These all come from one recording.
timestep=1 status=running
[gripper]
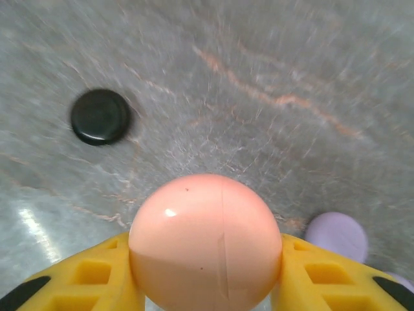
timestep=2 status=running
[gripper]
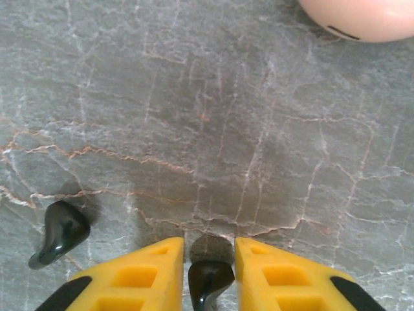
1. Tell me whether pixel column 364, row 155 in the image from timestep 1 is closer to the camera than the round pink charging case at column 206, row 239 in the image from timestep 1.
no
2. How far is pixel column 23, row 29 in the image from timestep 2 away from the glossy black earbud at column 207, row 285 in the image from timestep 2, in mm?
approx 98 mm
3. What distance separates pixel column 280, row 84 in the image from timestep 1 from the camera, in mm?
Looks like 240 mm.
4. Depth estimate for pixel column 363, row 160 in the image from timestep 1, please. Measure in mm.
Its depth is about 234 mm.
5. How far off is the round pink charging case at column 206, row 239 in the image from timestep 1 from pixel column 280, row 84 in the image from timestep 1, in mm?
Around 202 mm.
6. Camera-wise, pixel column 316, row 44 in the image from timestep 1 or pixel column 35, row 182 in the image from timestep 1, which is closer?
Pixel column 35, row 182 in the image from timestep 1, it seems.
